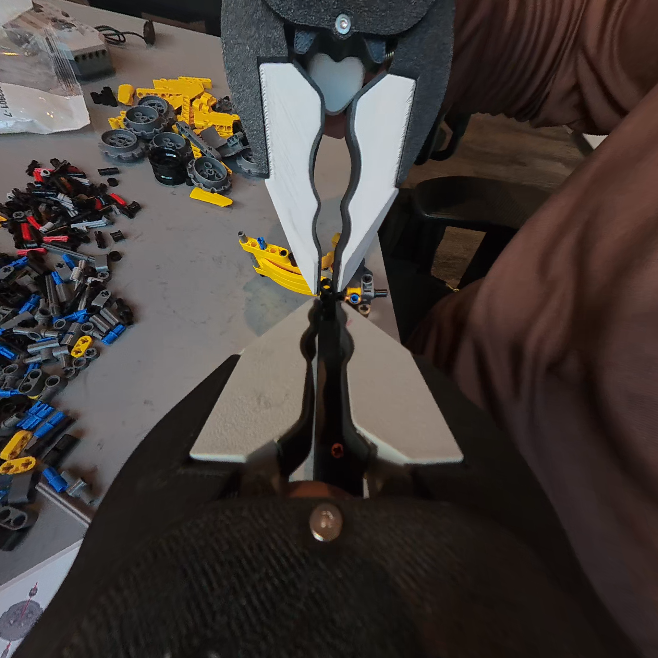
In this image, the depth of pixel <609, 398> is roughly 166 millimetres.
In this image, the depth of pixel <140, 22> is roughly 410 millimetres.
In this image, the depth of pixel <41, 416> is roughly 163 millimetres.
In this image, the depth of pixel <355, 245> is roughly 144 millimetres.
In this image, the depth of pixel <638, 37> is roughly 218 millimetres.
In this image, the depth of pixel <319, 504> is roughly 52 millimetres.
